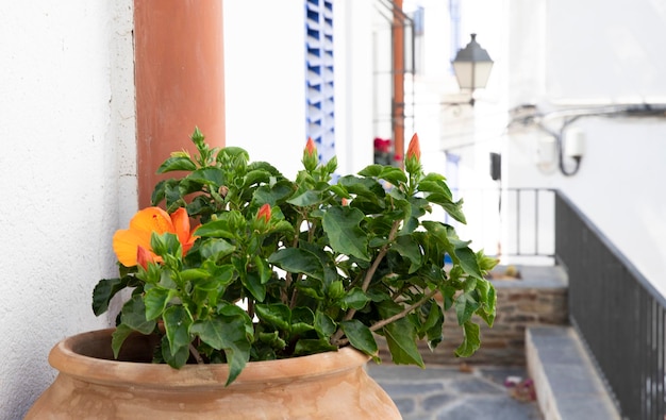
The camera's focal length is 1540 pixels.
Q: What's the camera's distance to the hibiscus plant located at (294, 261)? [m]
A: 2.10 m
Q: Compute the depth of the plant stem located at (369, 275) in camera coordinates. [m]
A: 2.16 m
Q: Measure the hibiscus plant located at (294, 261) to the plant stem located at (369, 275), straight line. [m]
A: 0.12 m
